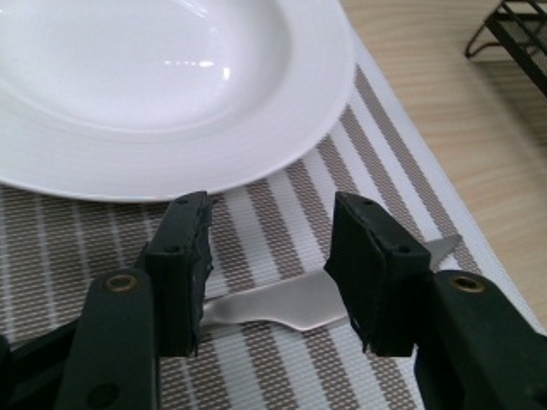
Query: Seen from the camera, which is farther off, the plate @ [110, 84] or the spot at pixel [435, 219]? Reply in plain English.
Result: Of the plate @ [110, 84] and the spot at pixel [435, 219], the camera is farther from the spot at pixel [435, 219].
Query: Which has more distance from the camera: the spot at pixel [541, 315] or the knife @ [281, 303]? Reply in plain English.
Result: Of the knife @ [281, 303] and the spot at pixel [541, 315], the one sitting further away is the spot at pixel [541, 315].
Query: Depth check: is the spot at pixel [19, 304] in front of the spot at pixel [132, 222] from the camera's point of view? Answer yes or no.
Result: Yes.
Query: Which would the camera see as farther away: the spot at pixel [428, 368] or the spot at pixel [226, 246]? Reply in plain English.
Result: Checking the spot at pixel [428, 368] against the spot at pixel [226, 246], the farther from the camera turns out to be the spot at pixel [226, 246].
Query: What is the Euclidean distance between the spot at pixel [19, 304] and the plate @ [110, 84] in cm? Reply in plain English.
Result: Measured point to point, the spot at pixel [19, 304] and the plate @ [110, 84] are 10.2cm apart.
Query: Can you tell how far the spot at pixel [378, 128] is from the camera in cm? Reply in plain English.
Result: The spot at pixel [378, 128] lies at roughly 21.4cm from the camera.
